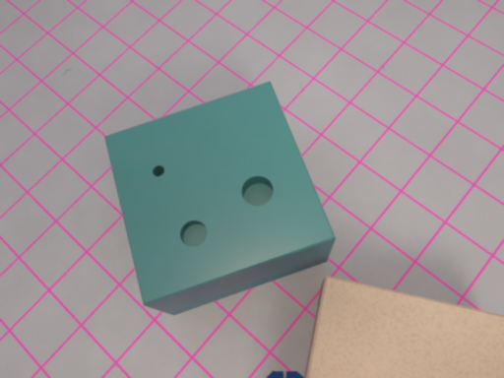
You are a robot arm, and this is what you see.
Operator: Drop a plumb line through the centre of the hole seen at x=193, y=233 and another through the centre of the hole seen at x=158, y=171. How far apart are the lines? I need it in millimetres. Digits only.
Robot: 26
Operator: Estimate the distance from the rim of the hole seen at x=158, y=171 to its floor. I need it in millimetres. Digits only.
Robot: 7
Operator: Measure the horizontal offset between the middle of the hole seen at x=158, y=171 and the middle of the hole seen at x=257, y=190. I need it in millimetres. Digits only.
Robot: 35
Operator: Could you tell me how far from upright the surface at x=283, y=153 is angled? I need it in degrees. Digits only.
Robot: 90
